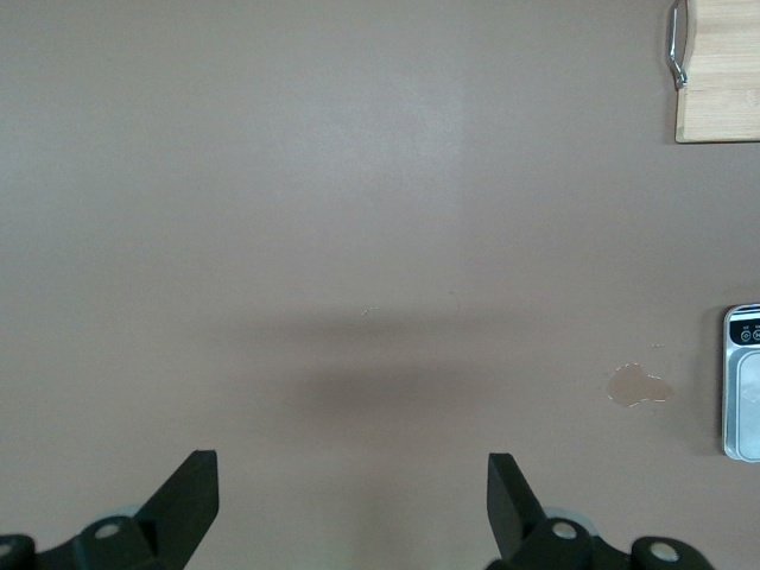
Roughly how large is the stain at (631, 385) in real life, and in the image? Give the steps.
Physical size ≈ 6.7 cm
Edge pixels: (613, 374), (654, 401)
Size in the image = √((654 - 613)² + (401 - 374)²) = 49 px
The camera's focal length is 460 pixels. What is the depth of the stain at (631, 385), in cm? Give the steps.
Depth = focal length · physical size / size in the image = 460 · 6.7 / 49 = 62.9 cm
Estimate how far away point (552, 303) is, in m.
0.578
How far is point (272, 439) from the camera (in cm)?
61.0
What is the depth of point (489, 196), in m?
0.558
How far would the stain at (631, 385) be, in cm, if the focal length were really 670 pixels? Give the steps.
Depth = focal length · physical size / size in the image = 670 · 6.7 / 49 = 91.6 cm
